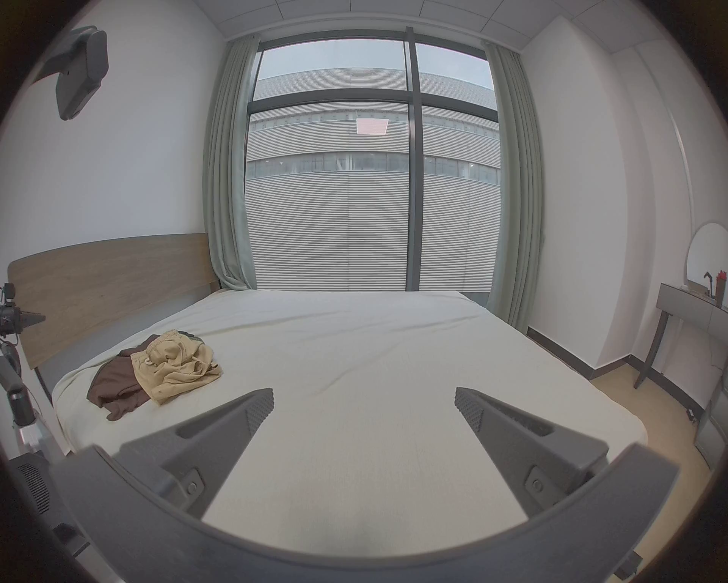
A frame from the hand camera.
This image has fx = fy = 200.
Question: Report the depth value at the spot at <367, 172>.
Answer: approx. 1.40 meters

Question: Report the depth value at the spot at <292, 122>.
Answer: approx. 1.25 meters

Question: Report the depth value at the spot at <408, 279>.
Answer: approx. 1.57 meters

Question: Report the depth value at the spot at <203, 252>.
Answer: approx. 1.24 meters

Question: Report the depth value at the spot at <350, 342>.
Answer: approx. 0.75 meters

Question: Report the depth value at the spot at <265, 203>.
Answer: approx. 1.41 meters

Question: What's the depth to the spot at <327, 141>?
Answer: approx. 1.32 meters

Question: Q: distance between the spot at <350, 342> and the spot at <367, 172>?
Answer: approx. 1.31 meters

